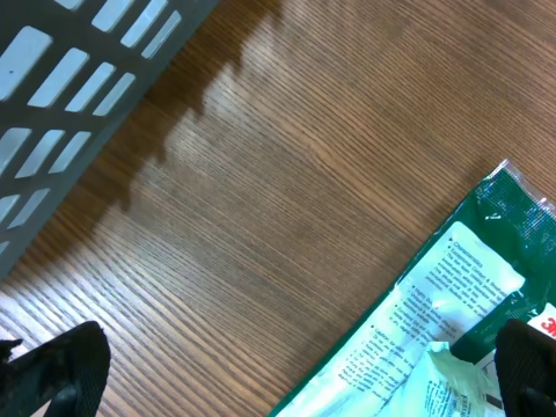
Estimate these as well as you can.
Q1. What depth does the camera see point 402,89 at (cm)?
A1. The depth is 22.2 cm.

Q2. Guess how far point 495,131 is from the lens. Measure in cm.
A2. Approximately 21.8 cm.

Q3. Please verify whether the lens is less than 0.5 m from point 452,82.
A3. Yep.

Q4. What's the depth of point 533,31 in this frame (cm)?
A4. Approximately 21.2 cm.

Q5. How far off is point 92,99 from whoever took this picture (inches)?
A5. Roughly 6.8 in.

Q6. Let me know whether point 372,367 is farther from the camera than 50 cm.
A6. Nope.

